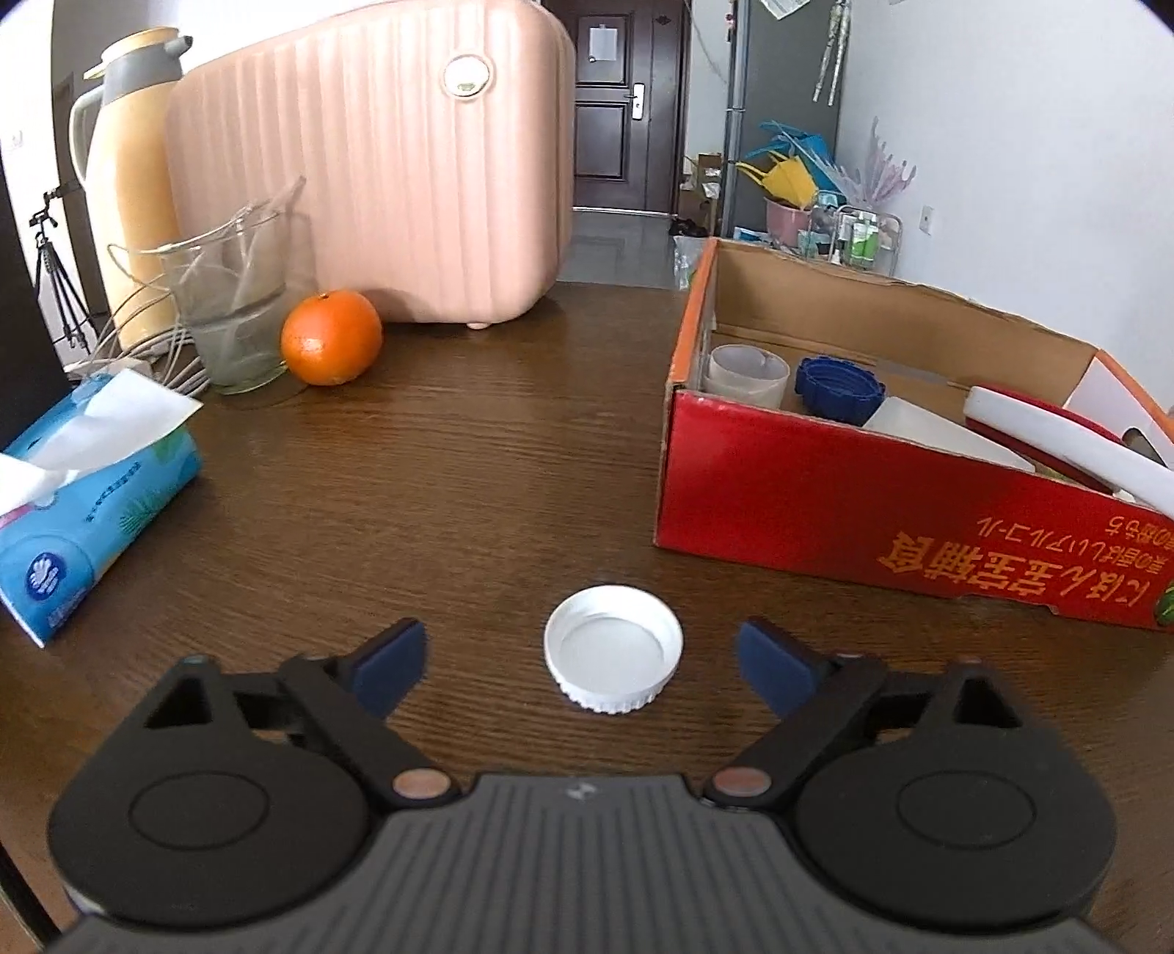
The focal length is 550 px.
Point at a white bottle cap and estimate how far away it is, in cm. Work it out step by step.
Location: (613, 641)
Edge pixels: (544, 649), (682, 649)
Size in pixels = 682 - 544 = 138 px
Actual size ~ 4.0 cm
Depth = focal length * actual size / size in pixels = 550 * 4.0 / 138 = 15.9 cm
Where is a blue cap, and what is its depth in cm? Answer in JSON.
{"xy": [837, 389], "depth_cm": 27.6}
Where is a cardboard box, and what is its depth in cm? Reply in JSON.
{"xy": [784, 488], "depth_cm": 17.1}
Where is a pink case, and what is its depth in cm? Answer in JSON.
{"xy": [434, 203], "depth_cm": 29.3}
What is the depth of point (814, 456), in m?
0.160
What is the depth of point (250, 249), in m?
0.278
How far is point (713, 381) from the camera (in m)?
0.276
